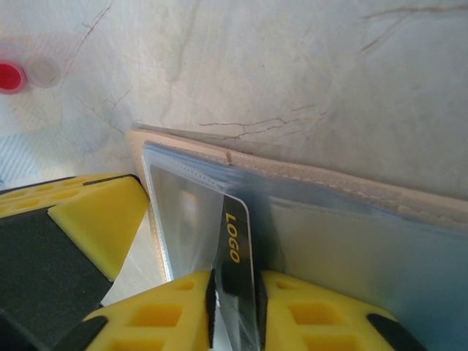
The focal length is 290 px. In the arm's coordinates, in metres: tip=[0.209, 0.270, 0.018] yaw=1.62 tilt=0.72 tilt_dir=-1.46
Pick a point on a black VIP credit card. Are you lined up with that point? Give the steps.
Black VIP credit card: at (235, 277)
Spot straight below the gripper: (235, 284)
Offset right in the picture ≈ 0.000 m
Offset up in the picture ≈ 0.004 m
Picture right, in the arm's axes = (cos(yaw), sin(yaw)) = (cos(1.62), sin(1.62)) = (-0.049, 0.999)
Picture up, in the arm's axes = (-sin(yaw), cos(yaw)) = (-0.999, -0.049)
Move = offset right · picture right + offset up · picture up = 0.000 · (-0.049, 0.999) + 0.004 · (-0.999, -0.049) = (-0.004, 0.000) m
Goal = tip + move = (0.209, 0.270) + (-0.004, 0.000) = (0.205, 0.270) m
Length of the move = √((-0.004)² + 0.000²) = 0.004 m
Lined up (within 0.02 m)? 0.004 < 0.02, so yes
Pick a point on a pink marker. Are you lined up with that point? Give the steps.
Pink marker: at (12, 73)
Spot straight below the gripper: (235, 284)
Offset right in the picture ≈ -0.190 m
Offset up in the picture ≈ 0.048 m
Picture right, in the arm's axes = (cos(yaw), sin(yaw)) = (cos(1.62), sin(1.62)) = (-0.049, 0.999)
Picture up, in the arm's axes = (-sin(yaw), cos(yaw)) = (-0.999, -0.049)
Move = offset right · picture right + offset up · picture up = -0.190 · (-0.049, 0.999) + 0.048 · (-0.999, -0.049) = (-0.039, -0.192) m
Goal = tip + move = (0.209, 0.270) + (-0.039, -0.192) = (0.170, 0.078) m
Length of the move = √((-0.039)² + (-0.192)²) = 0.196 m
Lined up (within 0.02 m)? 0.196 ≥ 0.02, so no
